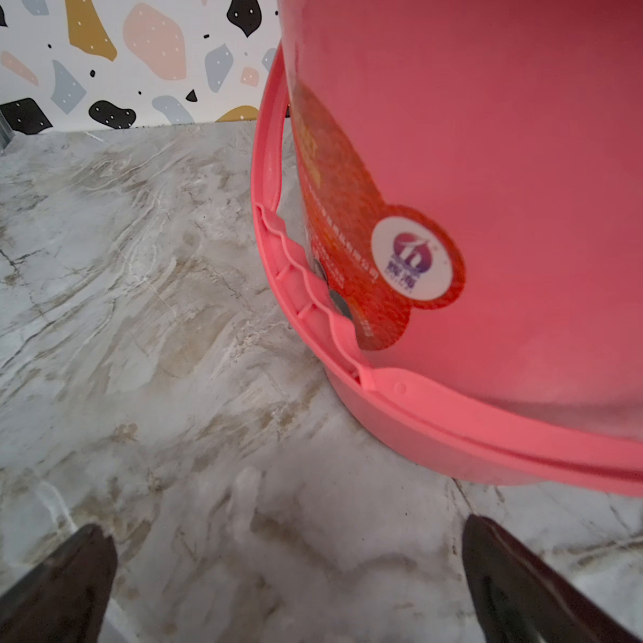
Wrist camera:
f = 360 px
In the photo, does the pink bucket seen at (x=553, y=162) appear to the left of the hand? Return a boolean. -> false
